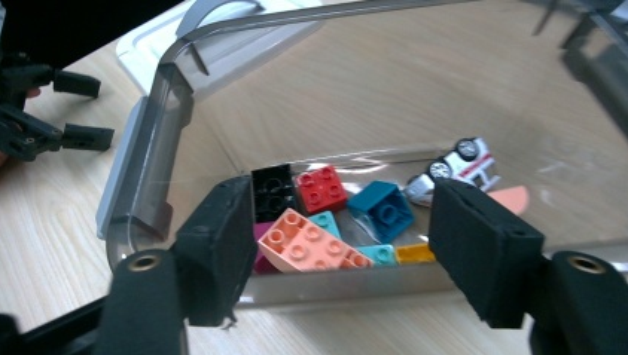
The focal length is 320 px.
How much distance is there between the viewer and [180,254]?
0.072 meters

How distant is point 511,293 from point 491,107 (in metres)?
0.203

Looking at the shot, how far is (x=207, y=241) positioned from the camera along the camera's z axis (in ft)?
0.232

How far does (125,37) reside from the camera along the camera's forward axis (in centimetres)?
41.2

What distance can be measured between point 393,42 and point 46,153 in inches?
13.89

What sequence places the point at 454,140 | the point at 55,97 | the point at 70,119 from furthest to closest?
the point at 55,97 → the point at 70,119 → the point at 454,140

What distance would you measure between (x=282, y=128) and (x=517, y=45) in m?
0.172

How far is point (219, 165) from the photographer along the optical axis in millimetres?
230

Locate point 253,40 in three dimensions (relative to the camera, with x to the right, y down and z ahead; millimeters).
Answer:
(-38, -86, 202)

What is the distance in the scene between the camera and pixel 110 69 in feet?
1.305

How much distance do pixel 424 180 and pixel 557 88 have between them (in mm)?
92

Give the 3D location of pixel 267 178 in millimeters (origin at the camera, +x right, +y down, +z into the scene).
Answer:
(-37, 1, 255)

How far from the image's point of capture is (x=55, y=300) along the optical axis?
9.68 inches

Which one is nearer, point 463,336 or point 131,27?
point 463,336

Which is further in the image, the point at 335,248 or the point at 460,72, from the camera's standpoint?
the point at 460,72

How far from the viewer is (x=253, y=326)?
0.222m

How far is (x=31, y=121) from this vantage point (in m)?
0.273

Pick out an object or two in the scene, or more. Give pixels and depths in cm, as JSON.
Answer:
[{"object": "yellow brick", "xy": [415, 253], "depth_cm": 21.0}, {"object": "salmon-pink brick", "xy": [310, 244], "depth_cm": 19.5}, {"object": "red brick", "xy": [322, 187], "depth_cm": 24.8}, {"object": "black brick", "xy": [273, 192], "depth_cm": 24.6}, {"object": "white toy car", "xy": [456, 170], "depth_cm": 22.0}, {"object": "teal brick", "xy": [380, 208], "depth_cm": 22.8}]
